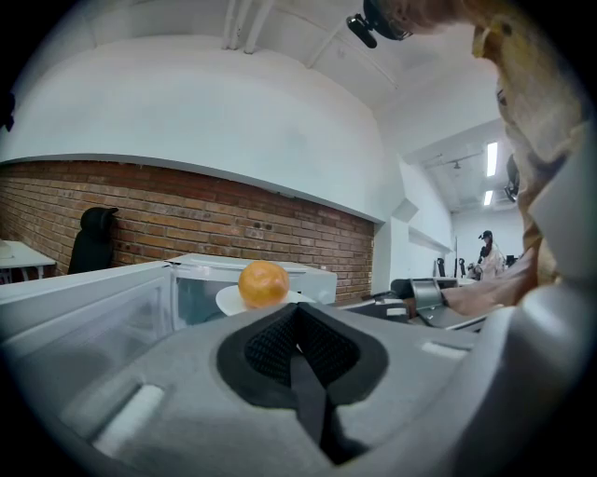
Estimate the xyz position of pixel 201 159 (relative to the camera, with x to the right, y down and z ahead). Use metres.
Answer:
(-0.478, -0.383, 0.569)

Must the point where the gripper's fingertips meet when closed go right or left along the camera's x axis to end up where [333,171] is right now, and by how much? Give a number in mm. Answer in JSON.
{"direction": "right", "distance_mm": 248}

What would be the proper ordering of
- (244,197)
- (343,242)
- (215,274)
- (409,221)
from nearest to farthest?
(215,274) < (244,197) < (343,242) < (409,221)

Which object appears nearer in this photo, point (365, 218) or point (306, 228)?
point (306, 228)

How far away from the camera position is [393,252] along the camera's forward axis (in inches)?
45.52

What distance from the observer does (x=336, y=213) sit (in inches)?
43.63

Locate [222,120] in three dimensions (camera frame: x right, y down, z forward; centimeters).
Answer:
(-43.2, -66.4, 60.9)

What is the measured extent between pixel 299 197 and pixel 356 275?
32.93 inches

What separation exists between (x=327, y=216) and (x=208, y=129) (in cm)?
96.8

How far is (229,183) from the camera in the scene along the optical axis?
749mm

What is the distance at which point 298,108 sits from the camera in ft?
2.817

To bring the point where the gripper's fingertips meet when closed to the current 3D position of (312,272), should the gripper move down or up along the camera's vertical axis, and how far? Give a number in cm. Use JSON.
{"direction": "down", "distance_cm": 4.9}

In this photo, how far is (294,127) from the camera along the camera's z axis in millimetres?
830

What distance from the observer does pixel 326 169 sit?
92.2 centimetres

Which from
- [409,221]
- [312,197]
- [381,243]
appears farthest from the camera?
[409,221]

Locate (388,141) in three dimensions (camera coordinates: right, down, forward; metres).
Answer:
(1.084, -1.150, 1.327)

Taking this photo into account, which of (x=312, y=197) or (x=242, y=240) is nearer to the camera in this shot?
(x=242, y=240)

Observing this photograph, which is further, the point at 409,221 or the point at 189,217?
the point at 409,221

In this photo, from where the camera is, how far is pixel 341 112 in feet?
3.655

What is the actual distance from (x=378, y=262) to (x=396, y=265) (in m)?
0.185

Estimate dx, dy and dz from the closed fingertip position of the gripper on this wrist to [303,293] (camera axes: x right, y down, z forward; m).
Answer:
(0.007, 0.106, 0.270)

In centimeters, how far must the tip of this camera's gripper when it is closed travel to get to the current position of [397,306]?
10.2

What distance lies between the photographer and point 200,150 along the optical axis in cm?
56.2

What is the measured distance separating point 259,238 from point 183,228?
16.98 inches

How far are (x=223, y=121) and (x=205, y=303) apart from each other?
933 millimetres

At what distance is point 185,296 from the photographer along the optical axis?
0.357 meters

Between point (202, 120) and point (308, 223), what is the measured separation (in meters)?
0.917
